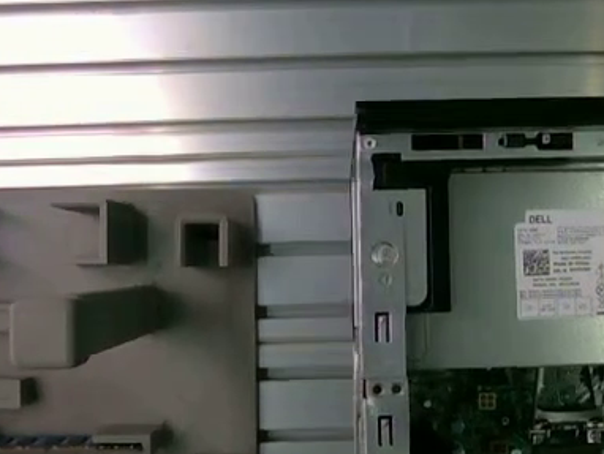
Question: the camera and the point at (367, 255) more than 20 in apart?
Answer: No

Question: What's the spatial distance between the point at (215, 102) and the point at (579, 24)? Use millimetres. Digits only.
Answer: 239

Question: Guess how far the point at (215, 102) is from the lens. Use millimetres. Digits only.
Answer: 411

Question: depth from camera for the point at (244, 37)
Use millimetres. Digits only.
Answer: 412

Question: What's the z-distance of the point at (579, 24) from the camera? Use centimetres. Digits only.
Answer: 40

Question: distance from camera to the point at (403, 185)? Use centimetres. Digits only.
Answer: 23

